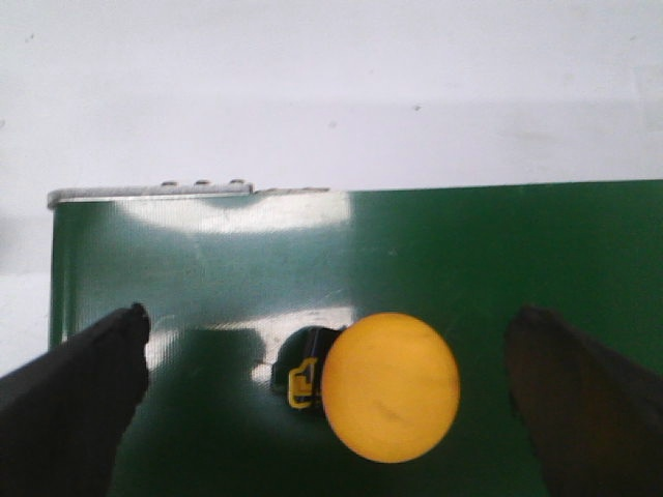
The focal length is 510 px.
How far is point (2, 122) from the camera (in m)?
0.272
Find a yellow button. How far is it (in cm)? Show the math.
Position in the image: (390, 375)
Edge pixels: (321, 387), (459, 387)
Span in the image = 459 − 321 = 138 px
Real span ≈ 4.1 cm
Depth = focal length × real span / span in the image = 510 × 4.1 / 138 = 15.2 cm
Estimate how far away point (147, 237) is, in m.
0.203
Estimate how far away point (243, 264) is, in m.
0.208
